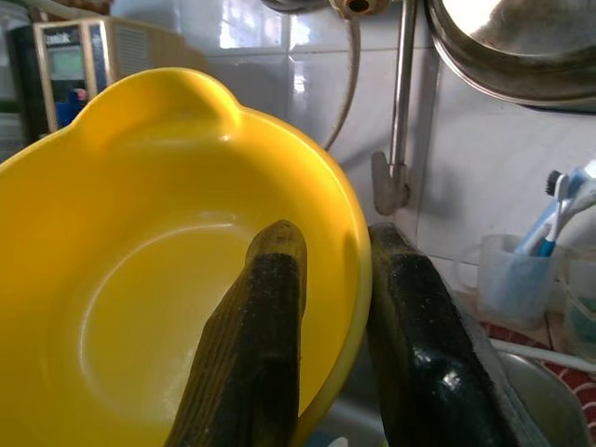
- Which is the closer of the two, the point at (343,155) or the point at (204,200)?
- That would be the point at (204,200).
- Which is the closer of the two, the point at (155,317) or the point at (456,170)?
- That would be the point at (155,317).
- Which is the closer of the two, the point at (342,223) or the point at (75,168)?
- That would be the point at (342,223).
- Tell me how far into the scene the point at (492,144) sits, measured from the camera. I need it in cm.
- 40.0 cm.
